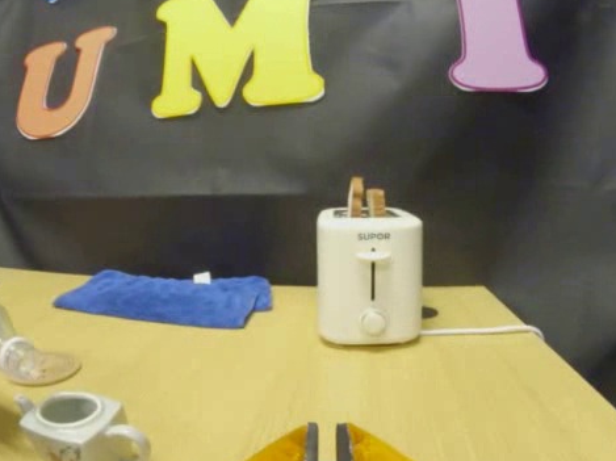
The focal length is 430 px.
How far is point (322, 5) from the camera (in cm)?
65.7
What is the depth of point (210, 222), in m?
0.82
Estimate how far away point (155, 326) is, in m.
0.58
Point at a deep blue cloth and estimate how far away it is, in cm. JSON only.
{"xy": [168, 297], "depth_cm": 66.8}
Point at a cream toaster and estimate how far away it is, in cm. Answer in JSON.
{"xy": [369, 275], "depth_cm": 49.1}
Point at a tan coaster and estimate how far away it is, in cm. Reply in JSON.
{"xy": [49, 367], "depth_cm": 40.5}
